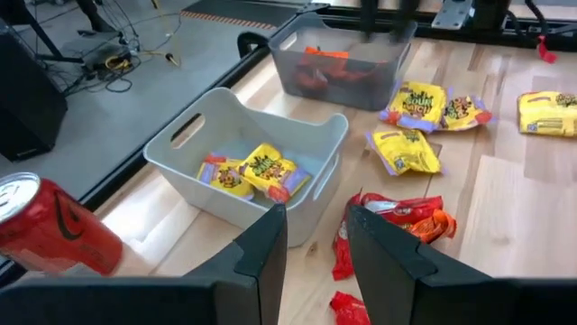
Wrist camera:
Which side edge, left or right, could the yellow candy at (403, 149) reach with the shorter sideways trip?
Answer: right
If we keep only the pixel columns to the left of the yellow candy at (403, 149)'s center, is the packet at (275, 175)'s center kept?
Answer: yes
